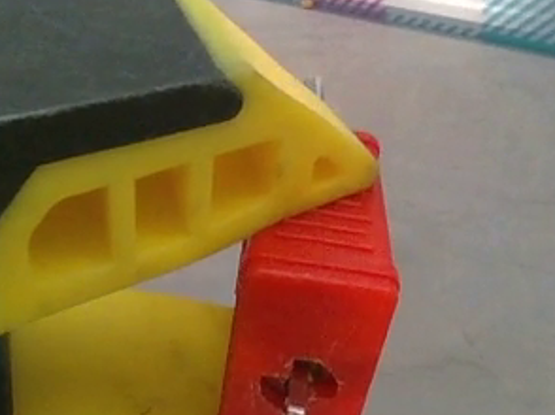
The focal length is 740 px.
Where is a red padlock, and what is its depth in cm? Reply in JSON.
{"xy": [318, 280], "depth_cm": 9.5}
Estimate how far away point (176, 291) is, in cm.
41.9
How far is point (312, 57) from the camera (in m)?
0.581
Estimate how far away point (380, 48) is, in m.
0.574
